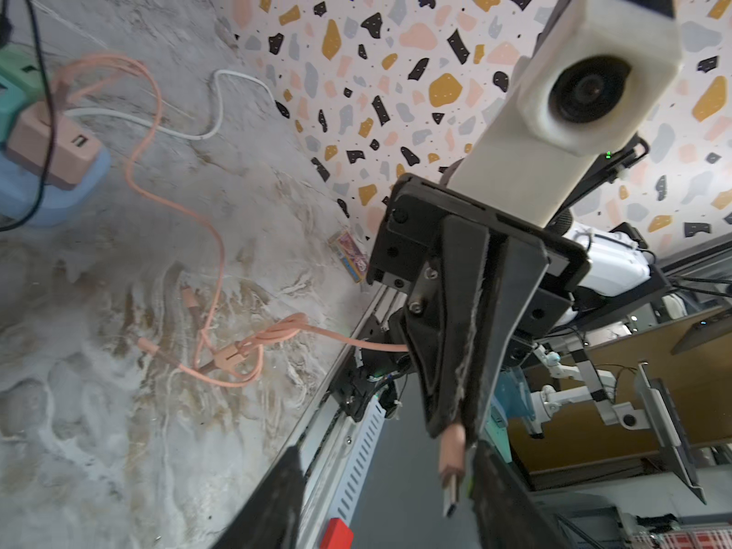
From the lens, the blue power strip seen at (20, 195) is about 24.7 centimetres away.
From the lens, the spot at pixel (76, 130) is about 25.1 centimetres away.
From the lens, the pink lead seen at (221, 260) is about 39.1 centimetres away.
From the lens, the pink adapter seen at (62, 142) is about 24.1 centimetres away.
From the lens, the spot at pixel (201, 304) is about 34.9 centimetres away.
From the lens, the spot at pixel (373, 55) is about 65.0 centimetres away.
